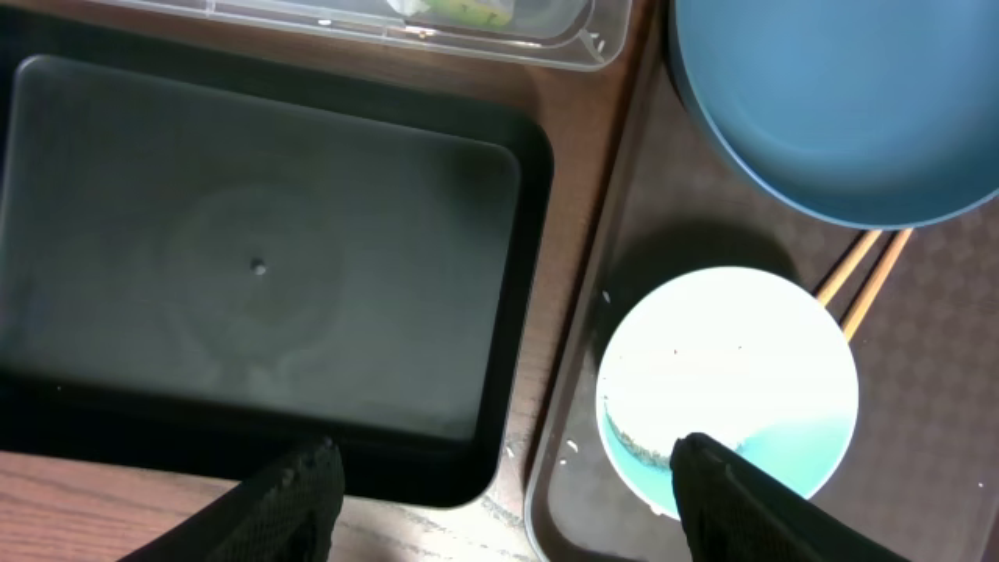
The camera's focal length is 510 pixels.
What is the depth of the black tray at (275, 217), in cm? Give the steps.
Real size ≈ 19.5 cm
Edge pixels: (206, 475), (281, 66)
Size in the image = √((281 − 206)² + (475 − 66)²) = 416 px
Depth = focal length × real size / size in the image = 510 × 19.5 / 416 = 23.9 cm
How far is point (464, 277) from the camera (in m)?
0.271
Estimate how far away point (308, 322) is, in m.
0.267
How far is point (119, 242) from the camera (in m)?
0.256
